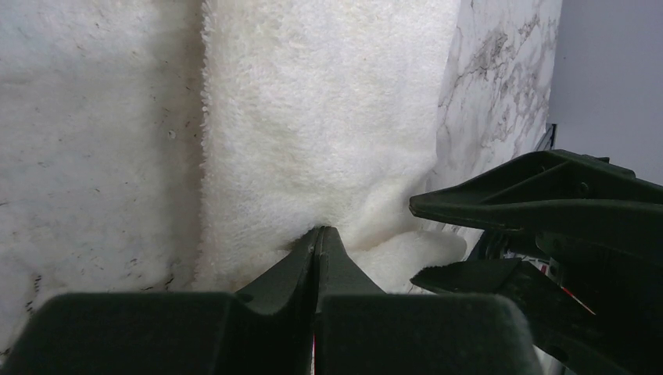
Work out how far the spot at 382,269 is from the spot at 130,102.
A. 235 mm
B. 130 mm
B. 130 mm
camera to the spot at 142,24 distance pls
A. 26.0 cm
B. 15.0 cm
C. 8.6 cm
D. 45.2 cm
C. 8.6 cm
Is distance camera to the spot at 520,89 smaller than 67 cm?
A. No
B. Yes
B. Yes
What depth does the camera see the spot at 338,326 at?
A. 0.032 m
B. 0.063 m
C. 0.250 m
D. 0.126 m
A. 0.032 m
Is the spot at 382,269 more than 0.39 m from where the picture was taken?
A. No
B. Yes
A. No
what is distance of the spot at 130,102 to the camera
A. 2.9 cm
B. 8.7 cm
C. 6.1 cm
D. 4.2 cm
B. 8.7 cm
